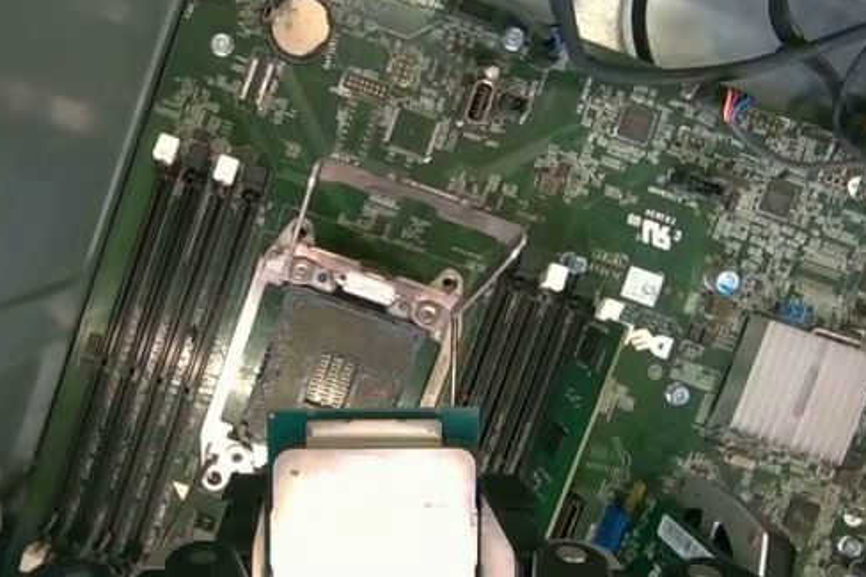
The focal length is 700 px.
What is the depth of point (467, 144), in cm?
25.0
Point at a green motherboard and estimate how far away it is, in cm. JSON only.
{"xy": [606, 240], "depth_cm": 25.3}
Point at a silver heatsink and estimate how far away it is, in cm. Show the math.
Location: (794, 393)
Edges: (732, 365), (860, 412)
Size in pixels = √((860 − 732)² + (412 − 365)²) = 136 px
Real size ≈ 4.6 cm
Depth = focal length × real size / size in pixels = 700 × 4.6 / 136 = 23.7 cm
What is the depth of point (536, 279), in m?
0.243
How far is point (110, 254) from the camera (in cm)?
25.0
